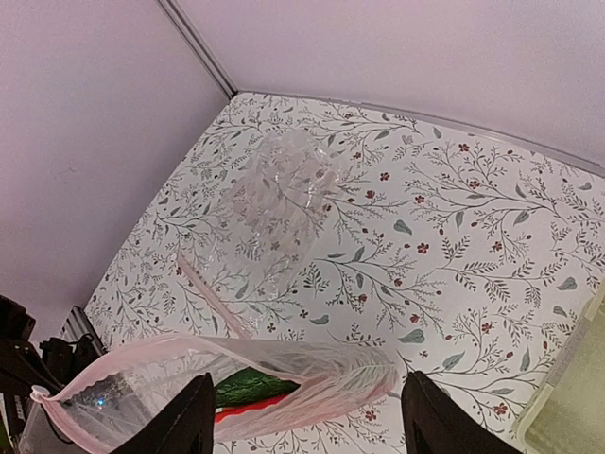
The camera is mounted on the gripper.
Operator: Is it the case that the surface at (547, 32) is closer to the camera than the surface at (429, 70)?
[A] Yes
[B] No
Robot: A
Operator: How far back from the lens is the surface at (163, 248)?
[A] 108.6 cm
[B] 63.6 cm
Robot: B
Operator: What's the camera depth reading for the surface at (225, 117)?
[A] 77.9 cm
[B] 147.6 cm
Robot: A
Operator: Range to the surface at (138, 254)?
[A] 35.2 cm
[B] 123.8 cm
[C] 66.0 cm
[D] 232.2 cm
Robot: C
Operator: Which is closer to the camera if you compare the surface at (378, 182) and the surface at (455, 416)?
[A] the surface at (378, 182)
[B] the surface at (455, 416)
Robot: B
